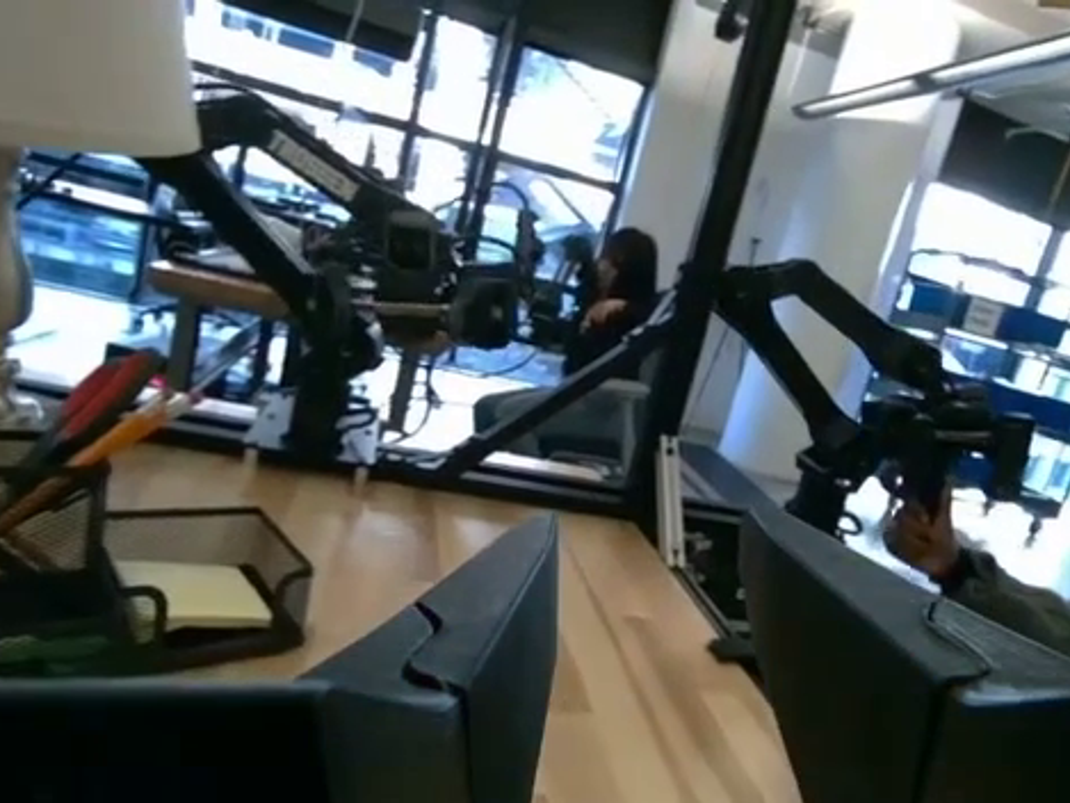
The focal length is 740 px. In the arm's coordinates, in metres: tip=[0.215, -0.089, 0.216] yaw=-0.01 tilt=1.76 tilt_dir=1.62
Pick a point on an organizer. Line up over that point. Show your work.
Organizer: pixel (69, 569)
Going straight down, the gripper lands: below the picture
Offset right in the picture: about -0.252 m
Offset up in the picture: about 0.275 m
Picture right, in the arm's axes = (cos(yaw), sin(yaw)) = (cos(-0.01), sin(-0.01)) = (1.000, -0.010)
Picture up, in the arm's axes = (-sin(yaw), cos(yaw)) = (0.010, 1.000)
Move = offset right * picture right + offset up * picture up = -0.252 * (1.000, -0.010) + 0.275 * (0.010, 1.000) = (-0.249, 0.278) m
Goal = tip + move = (0.215, -0.089) + (-0.249, 0.278) = (-0.034, 0.189) m
Distance to move = sqrt((-0.249)^2 + 0.278^2) = 0.373 m
Lined up to begin with (within 0.02 m)? 0.373 >= 0.02, so no
